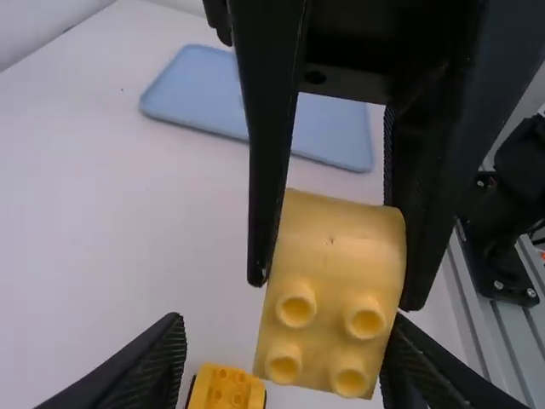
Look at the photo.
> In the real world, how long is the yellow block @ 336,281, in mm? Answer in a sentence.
In the real world, the longest dimension of the yellow block @ 336,281 is about 48 mm.
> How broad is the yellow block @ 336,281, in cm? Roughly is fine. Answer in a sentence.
The real width of the yellow block @ 336,281 is roughly 3 cm.
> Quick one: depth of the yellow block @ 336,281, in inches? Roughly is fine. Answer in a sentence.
The z-distance from the camera to the yellow block @ 336,281 is 3 in.
